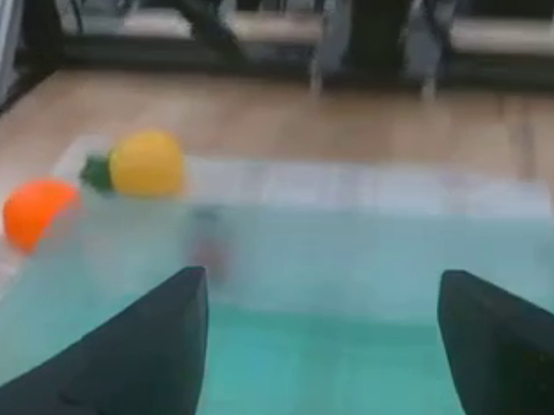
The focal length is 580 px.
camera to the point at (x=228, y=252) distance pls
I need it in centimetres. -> 32.0 cm
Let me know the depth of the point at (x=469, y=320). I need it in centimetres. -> 9.4 cm
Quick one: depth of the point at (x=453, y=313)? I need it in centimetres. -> 9.9 cm
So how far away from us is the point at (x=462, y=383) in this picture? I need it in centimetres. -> 9.6 cm
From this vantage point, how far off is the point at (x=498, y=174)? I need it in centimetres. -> 44.0 cm
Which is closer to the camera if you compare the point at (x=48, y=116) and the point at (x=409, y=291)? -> The point at (x=409, y=291)
